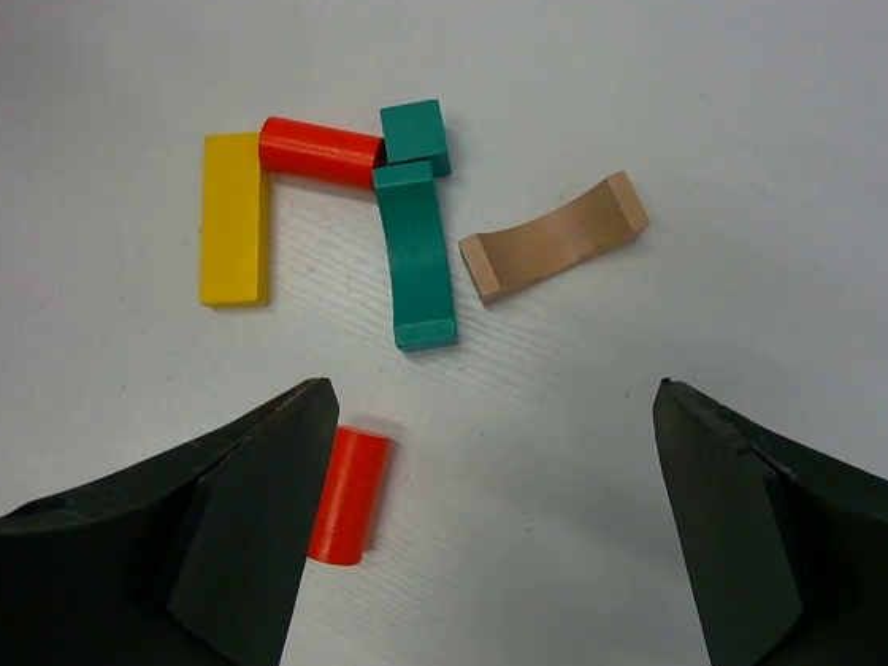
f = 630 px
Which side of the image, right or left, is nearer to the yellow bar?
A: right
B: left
B

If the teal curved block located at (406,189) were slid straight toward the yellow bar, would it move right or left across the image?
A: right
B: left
B

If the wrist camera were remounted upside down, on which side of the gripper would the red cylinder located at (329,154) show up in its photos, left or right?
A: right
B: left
A

